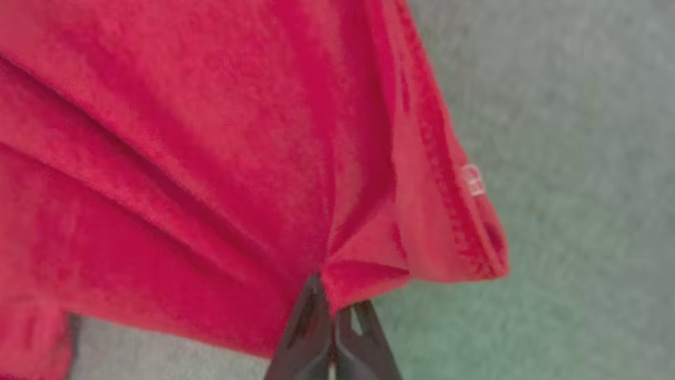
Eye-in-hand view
distance from the surface at (575, 239) to the surface at (651, 37) is roughly two inches
The z-distance from the camera to the surface at (143, 275) is four inches.
In camera coordinates, the surface at (575, 239) has a depth of four inches.
The surface at (452, 163) appears at a camera distance of four inches.
